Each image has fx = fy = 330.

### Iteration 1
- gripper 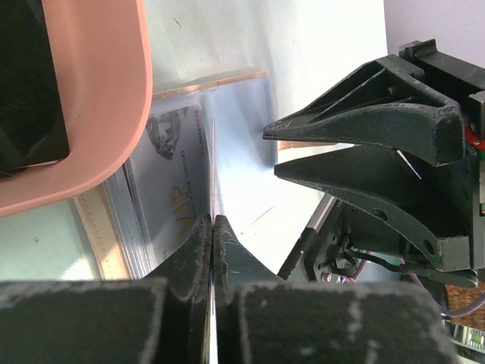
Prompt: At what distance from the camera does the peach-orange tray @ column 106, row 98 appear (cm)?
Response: about 11.6 cm

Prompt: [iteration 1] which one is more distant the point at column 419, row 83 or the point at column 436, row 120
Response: the point at column 419, row 83

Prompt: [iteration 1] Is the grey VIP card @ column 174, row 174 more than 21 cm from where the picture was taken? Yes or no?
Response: no


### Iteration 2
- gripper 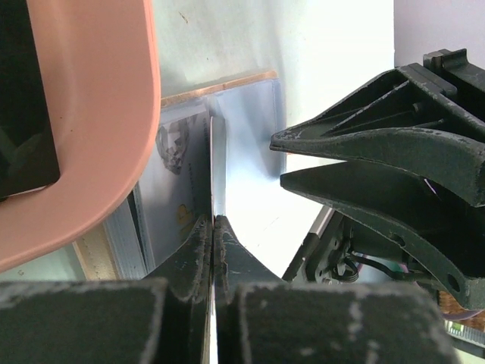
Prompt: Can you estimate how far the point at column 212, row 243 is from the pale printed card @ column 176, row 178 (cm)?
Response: about 4.5 cm

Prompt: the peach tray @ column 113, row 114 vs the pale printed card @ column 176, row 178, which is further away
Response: the pale printed card


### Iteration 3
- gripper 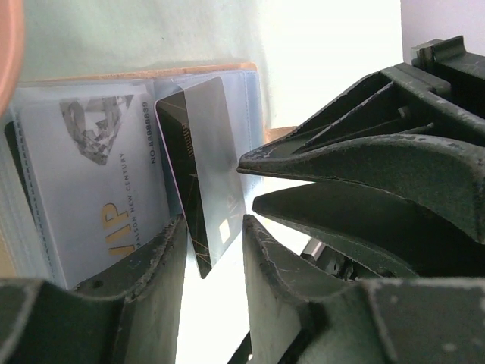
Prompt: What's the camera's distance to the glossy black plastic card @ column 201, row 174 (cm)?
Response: about 15.4 cm

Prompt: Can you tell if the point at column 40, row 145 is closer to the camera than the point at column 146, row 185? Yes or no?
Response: yes

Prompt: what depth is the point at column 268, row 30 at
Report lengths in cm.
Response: about 20.3 cm

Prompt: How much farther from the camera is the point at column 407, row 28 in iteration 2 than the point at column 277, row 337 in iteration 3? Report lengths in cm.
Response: 44.7 cm

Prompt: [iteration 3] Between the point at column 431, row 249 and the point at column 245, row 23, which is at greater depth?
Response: the point at column 245, row 23


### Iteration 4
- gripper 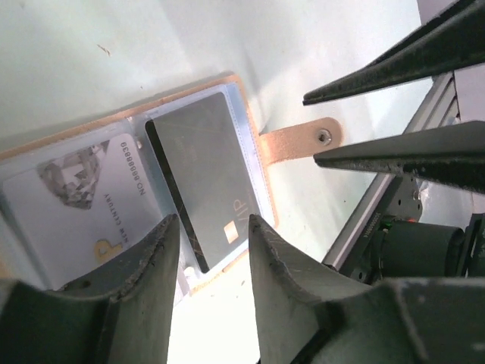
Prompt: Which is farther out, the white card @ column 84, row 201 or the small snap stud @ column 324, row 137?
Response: the small snap stud

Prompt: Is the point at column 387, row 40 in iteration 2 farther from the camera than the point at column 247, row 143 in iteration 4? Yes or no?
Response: yes

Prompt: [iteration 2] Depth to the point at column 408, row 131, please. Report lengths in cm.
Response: about 13.3 cm

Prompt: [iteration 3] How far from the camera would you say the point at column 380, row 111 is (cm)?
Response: about 13.9 cm

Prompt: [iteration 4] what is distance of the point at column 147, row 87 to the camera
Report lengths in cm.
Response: about 15.6 cm

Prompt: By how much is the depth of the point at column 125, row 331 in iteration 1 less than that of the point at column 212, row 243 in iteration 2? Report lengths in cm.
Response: 7.7 cm

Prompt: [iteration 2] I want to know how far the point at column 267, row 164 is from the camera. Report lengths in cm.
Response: about 21.6 cm

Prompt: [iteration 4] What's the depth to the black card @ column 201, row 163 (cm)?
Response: about 17.1 cm

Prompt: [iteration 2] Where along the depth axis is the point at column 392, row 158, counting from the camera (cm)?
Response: about 14.6 cm

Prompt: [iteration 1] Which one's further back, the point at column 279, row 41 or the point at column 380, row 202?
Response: the point at column 279, row 41

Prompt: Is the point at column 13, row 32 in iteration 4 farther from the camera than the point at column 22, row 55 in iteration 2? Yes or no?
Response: yes

